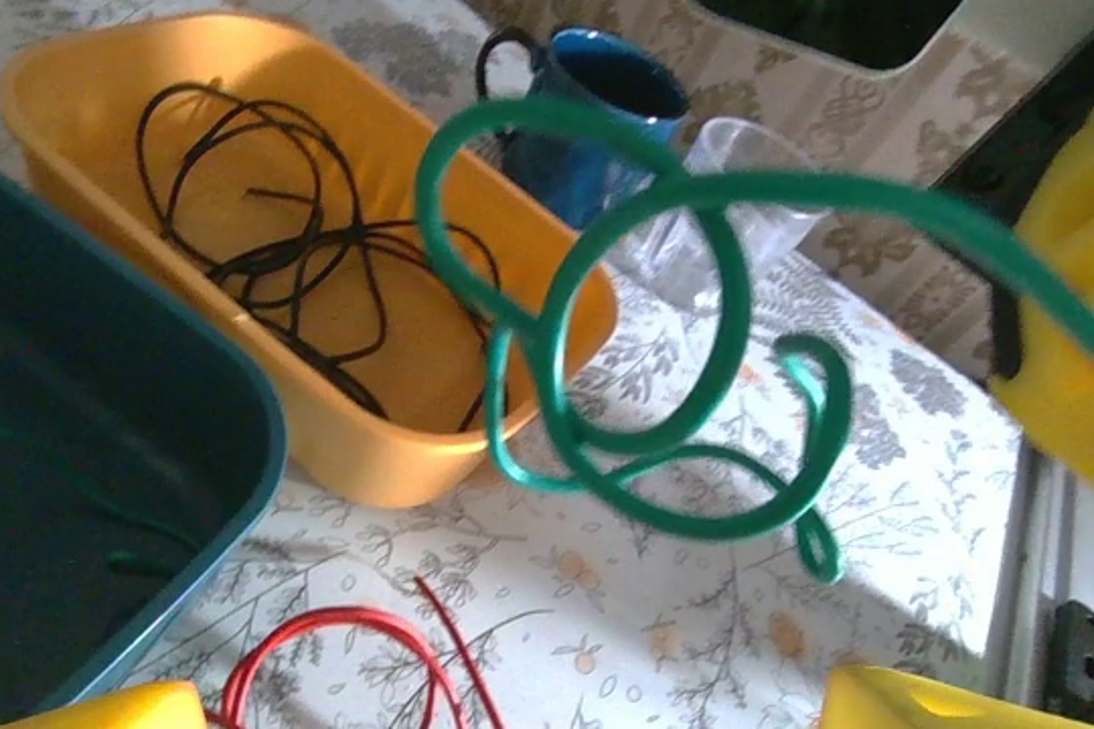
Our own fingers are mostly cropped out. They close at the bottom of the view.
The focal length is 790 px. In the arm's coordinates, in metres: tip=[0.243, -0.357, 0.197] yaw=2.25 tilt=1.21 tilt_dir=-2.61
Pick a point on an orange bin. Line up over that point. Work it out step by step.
Orange bin: pixel (432, 448)
Going straight down, the gripper lands: below the picture
Offset right in the picture: about 0.016 m
Offset up in the picture: about 0.133 m
Picture right, in the arm's axes = (cos(yaw), sin(yaw)) = (cos(2.25), sin(2.25)) = (-0.628, 0.778)
Picture up, in the arm's axes = (-sin(yaw), cos(yaw)) = (-0.778, -0.628)
Move = offset right * picture right + offset up * picture up = 0.016 * (-0.628, 0.778) + 0.133 * (-0.778, -0.628) = (-0.114, -0.071) m
Target = tip + move = (0.243, -0.357) + (-0.114, -0.071) = (0.129, -0.428) m
Distance to move = sqrt((-0.114)^2 + (-0.071)^2) = 0.134 m
Lined up already (within 0.02 m)? 0.134 >= 0.02, so no
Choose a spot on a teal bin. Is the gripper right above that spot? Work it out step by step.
Teal bin: pixel (250, 428)
Going straight down, the gripper lands: below the picture
Offset right in the picture: about -0.042 m
Offset up in the picture: about 0.131 m
Picture right, in the arm's axes = (cos(yaw), sin(yaw)) = (cos(2.25), sin(2.25)) = (-0.628, 0.778)
Picture up, in the arm's axes = (-sin(yaw), cos(yaw)) = (-0.778, -0.628)
Move = offset right * picture right + offset up * picture up = -0.042 * (-0.628, 0.778) + 0.131 * (-0.778, -0.628) = (-0.076, -0.115) m
Target = tip + move = (0.243, -0.357) + (-0.076, -0.115) = (0.167, -0.472) m
Distance to move = sqrt((-0.076)^2 + (-0.115)^2) = 0.138 m
Lined up (within 0.02 m)? 0.138 >= 0.02, so no
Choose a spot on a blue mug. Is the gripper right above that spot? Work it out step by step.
Blue mug: pixel (556, 167)
Going straight down, the gripper lands: below the picture
Offset right in the picture: about 0.081 m
Offset up in the picture: about 0.374 m
Picture right, in the arm's axes = (cos(yaw), sin(yaw)) = (cos(2.25), sin(2.25)) = (-0.628, 0.778)
Picture up, in the arm's axes = (-sin(yaw), cos(yaw)) = (-0.778, -0.628)
Move = offset right * picture right + offset up * picture up = 0.081 * (-0.628, 0.778) + 0.374 * (-0.778, -0.628) = (-0.342, -0.172) m
Target = tip + move = (0.243, -0.357) + (-0.342, -0.172) = (-0.099, -0.529) m
Distance to move = sqrt((-0.342)^2 + (-0.172)^2) = 0.383 m
Lined up (within 0.02 m)? 0.383 >= 0.02, so no
